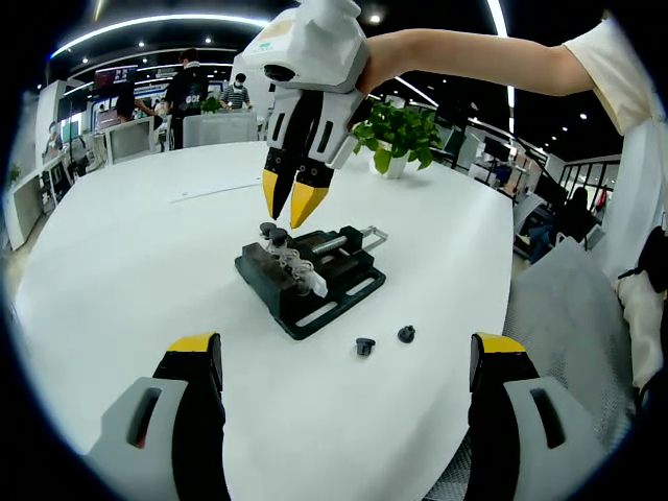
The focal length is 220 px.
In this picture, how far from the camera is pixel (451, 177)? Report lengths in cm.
125.9 cm.
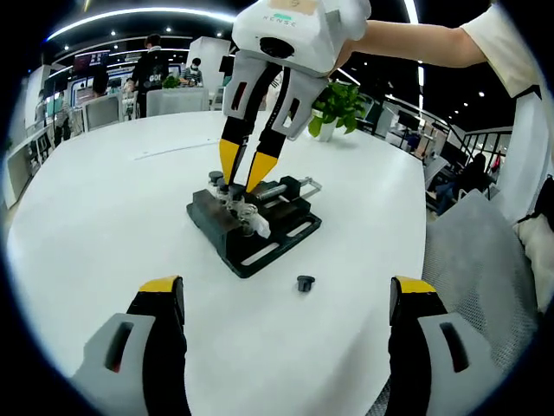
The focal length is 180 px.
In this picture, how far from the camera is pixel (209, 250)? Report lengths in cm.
19.4 cm.
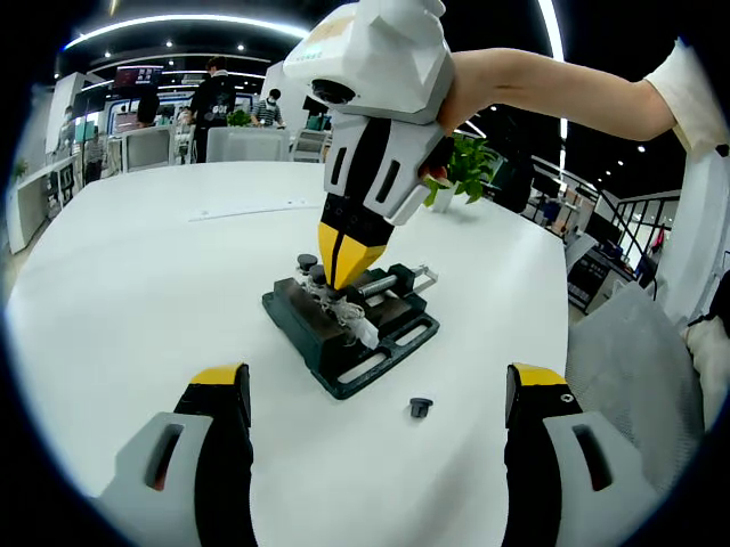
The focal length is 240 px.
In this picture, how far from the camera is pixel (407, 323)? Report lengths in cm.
25.7 cm.
